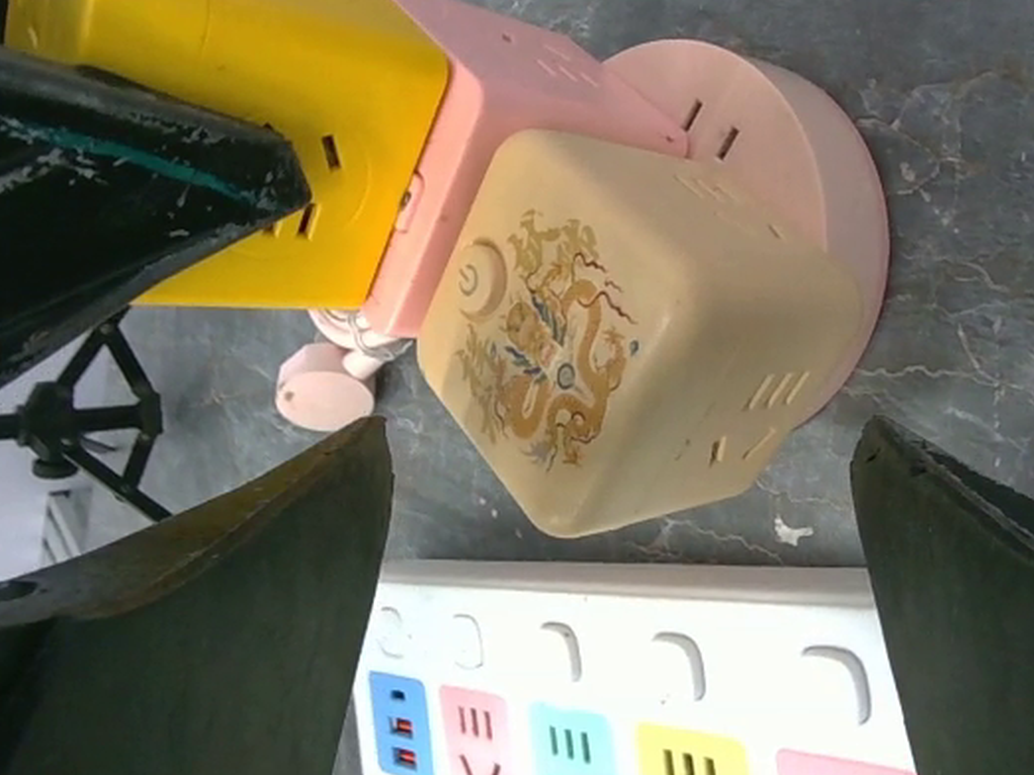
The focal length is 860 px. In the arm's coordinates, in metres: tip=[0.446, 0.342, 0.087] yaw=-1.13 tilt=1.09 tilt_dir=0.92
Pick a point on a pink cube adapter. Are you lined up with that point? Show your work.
Pink cube adapter: pixel (489, 137)
Spot straight below the gripper: (621, 433)
Gap right in the picture ~ -0.024 m
Gap up in the picture ~ 0.053 m
Picture right, in the arm's axes = (cos(yaw), sin(yaw)) = (cos(-1.13), sin(-1.13)) = (0.427, -0.904)
Picture up, in the arm's axes = (-sin(yaw), cos(yaw)) = (0.904, 0.427)
Move = gap right * picture right + gap up * picture up = -0.024 * (0.427, -0.904) + 0.053 * (0.904, 0.427) = (0.038, 0.044) m
Target = tip + move = (0.446, 0.342) + (0.038, 0.044) = (0.484, 0.386) m
Length of the move = sqrt(0.038**2 + 0.044**2) = 0.058 m
Lined up (within 0.02 m)? 0.058 >= 0.02, so no
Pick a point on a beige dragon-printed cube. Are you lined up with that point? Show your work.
Beige dragon-printed cube: pixel (627, 335)
Spot straight below the gripper: (621, 433)
Gap right in the picture ~ 0.012 m
Gap up in the picture ~ 0.016 m
Picture right, in the arm's axes = (cos(yaw), sin(yaw)) = (cos(-1.13), sin(-1.13)) = (0.427, -0.904)
Picture up, in the arm's axes = (-sin(yaw), cos(yaw)) = (0.904, 0.427)
Move = gap right * picture right + gap up * picture up = 0.012 * (0.427, -0.904) + 0.016 * (0.904, 0.427) = (0.020, -0.004) m
Target = tip + move = (0.446, 0.342) + (0.020, -0.004) = (0.466, 0.338) m
Length of the move = sqrt(0.020**2 + (-0.004)**2) = 0.02040 m
Lined up (within 0.02 m)? 0.02040 >= 0.02, so no
